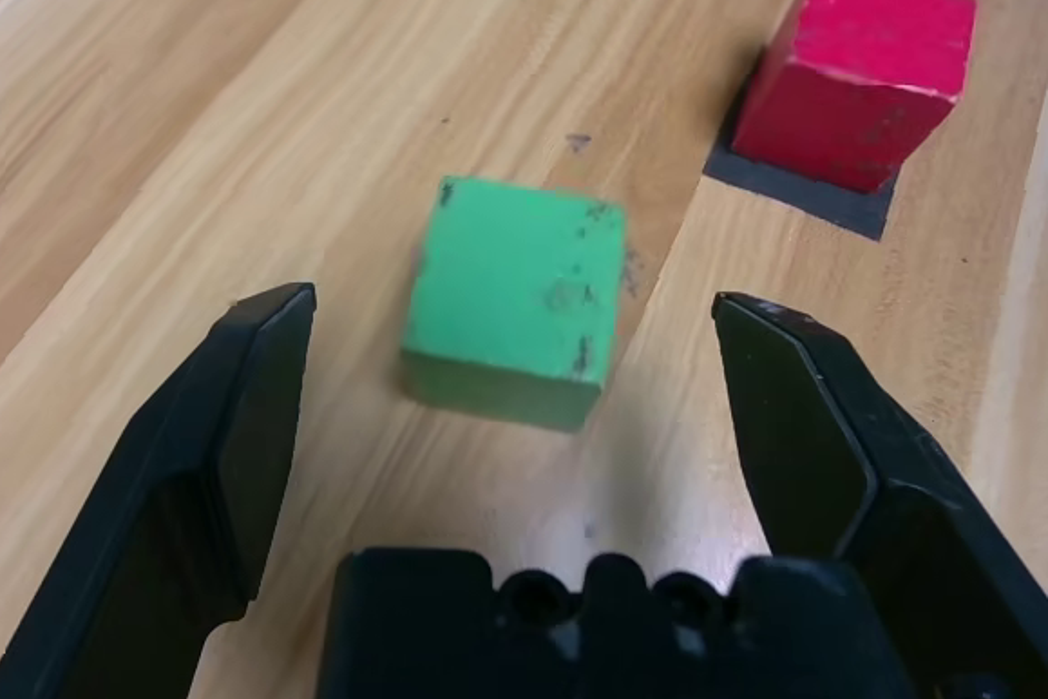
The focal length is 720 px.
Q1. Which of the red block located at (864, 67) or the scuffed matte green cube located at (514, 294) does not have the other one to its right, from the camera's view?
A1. the red block

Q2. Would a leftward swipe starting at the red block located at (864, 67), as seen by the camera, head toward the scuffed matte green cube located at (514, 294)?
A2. yes

